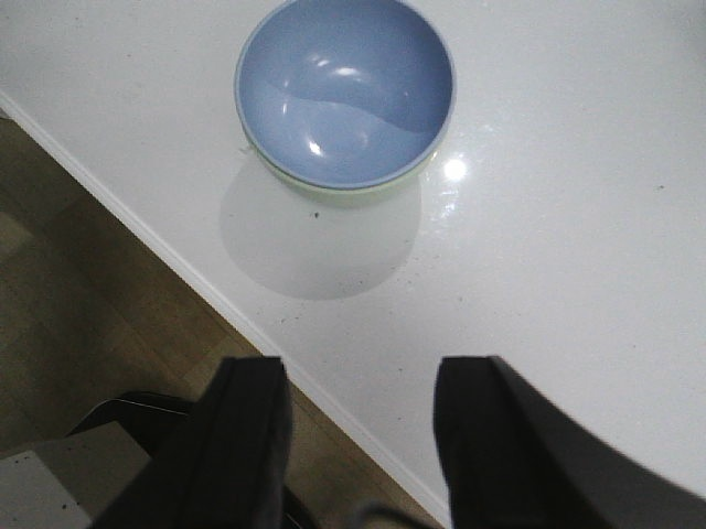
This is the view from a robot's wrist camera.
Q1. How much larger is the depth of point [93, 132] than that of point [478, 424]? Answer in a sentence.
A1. It's 31.6 cm farther away.

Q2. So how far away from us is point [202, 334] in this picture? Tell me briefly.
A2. Around 112.6 cm.

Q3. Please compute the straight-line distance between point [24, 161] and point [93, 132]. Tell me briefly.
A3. About 105.6 cm.

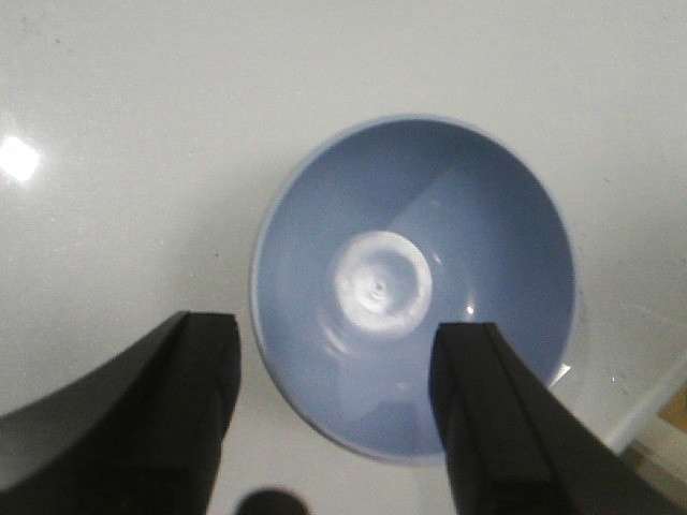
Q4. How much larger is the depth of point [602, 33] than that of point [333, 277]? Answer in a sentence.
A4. It's 4.8 cm farther away.

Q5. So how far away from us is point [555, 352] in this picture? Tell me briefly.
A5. Around 21.1 cm.

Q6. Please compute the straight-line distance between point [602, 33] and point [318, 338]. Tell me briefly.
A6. About 23.9 cm.

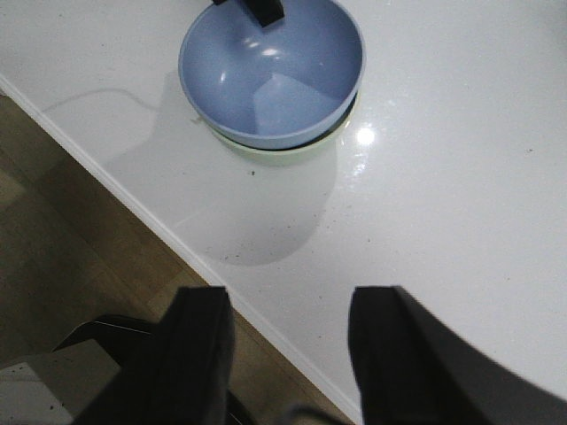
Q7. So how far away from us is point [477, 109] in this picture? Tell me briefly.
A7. Around 40.7 cm.

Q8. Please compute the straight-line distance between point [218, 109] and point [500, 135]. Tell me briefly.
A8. About 25.3 cm.

